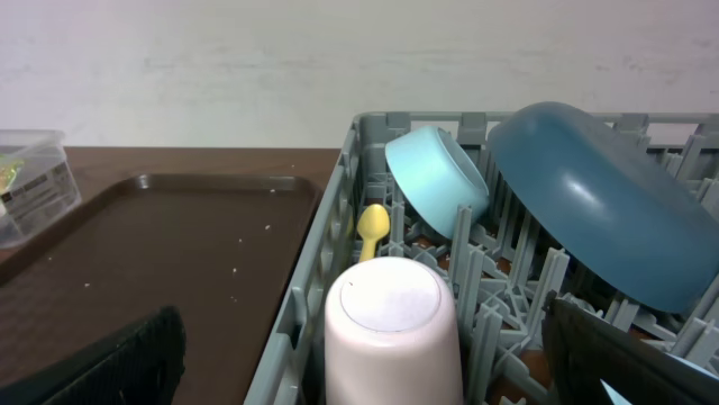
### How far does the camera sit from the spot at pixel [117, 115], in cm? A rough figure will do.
64 centimetres, roughly.

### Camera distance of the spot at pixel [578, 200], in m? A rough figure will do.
Estimated at 0.23 metres.

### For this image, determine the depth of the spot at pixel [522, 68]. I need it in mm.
Roughly 533 millimetres.

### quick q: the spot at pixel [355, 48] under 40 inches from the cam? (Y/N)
Y

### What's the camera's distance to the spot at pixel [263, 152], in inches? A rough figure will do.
Roughly 24 inches.

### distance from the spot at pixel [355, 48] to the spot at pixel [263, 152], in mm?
Straight line: 226 millimetres.

